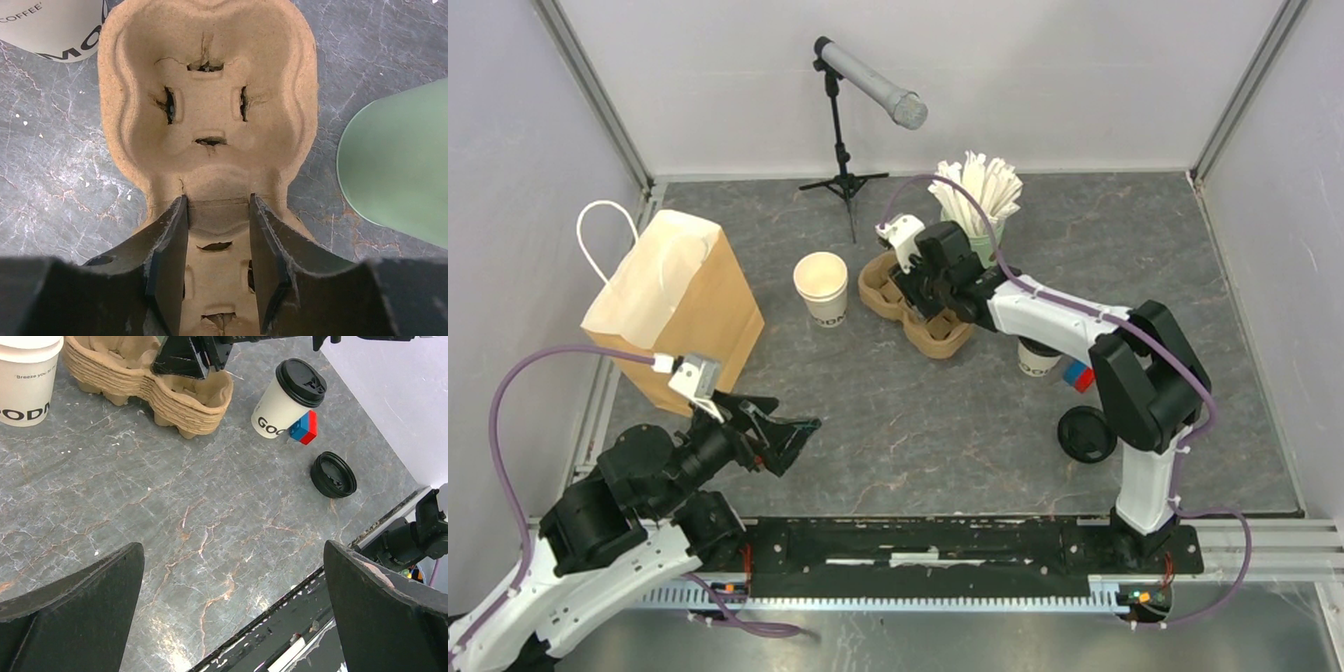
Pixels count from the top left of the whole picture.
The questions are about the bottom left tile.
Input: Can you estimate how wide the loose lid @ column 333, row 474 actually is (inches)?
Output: 3.6
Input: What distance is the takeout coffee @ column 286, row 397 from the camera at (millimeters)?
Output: 476
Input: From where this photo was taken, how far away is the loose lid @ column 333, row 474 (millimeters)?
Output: 582
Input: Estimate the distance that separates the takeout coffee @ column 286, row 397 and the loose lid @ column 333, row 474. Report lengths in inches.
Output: 7.2
